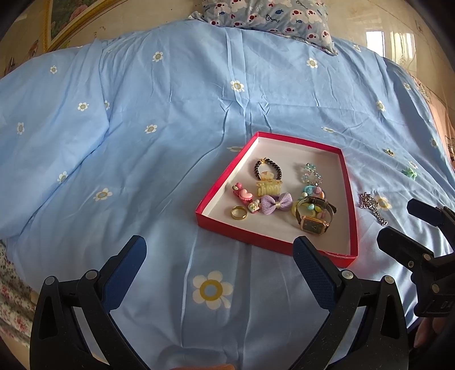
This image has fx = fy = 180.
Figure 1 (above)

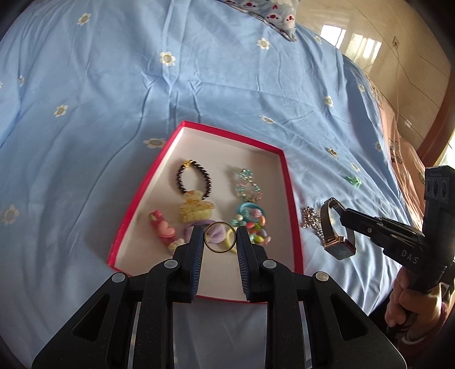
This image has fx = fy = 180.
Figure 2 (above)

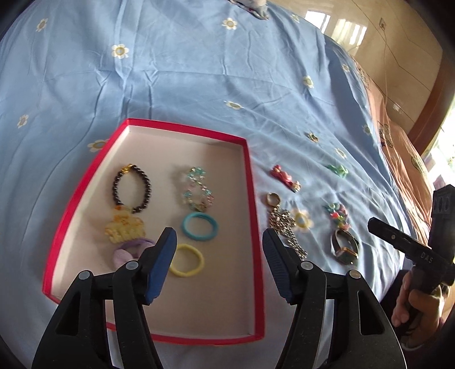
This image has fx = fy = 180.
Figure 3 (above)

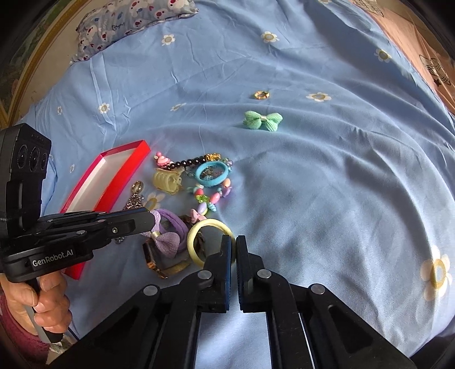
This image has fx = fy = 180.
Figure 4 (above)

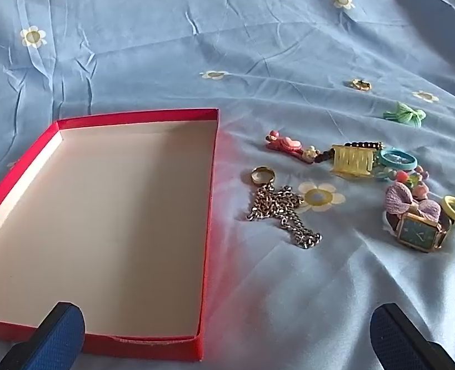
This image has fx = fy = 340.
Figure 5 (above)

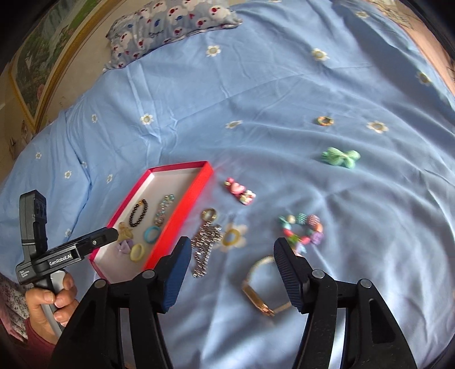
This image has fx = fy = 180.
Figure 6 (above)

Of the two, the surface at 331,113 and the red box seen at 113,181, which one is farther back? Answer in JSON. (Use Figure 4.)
{"answer": "red box seen at 113,181"}
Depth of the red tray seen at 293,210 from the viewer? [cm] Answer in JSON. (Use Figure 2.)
{"answer_cm": 24.6}
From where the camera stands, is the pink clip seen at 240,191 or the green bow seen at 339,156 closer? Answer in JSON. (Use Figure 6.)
{"answer": "green bow"}
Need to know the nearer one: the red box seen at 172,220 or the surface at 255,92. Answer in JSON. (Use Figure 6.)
{"answer": "red box seen at 172,220"}
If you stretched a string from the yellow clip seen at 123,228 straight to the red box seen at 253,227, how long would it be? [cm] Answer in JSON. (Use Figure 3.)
{"answer_cm": 13.9}
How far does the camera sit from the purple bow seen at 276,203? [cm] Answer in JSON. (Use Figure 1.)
{"answer_cm": 24.1}
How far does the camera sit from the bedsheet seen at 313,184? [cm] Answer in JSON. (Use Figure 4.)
{"answer_cm": 14.6}
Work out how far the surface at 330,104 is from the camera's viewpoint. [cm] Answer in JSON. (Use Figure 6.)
{"answer_cm": 31.9}
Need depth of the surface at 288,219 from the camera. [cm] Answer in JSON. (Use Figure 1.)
{"answer_cm": 23.1}
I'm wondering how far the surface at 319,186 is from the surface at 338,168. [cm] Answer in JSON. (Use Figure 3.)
{"answer_cm": 7.1}
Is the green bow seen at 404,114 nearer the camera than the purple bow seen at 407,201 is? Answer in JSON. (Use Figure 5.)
{"answer": false}
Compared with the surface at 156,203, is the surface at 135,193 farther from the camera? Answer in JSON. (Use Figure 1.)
{"answer": true}
